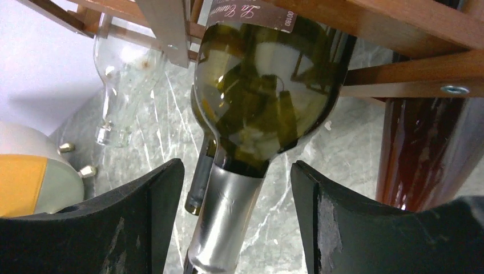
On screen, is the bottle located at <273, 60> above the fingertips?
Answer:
yes
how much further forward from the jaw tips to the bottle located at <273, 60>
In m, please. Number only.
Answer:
0.005
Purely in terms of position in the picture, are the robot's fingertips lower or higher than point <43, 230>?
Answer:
higher
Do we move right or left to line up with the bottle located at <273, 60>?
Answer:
right
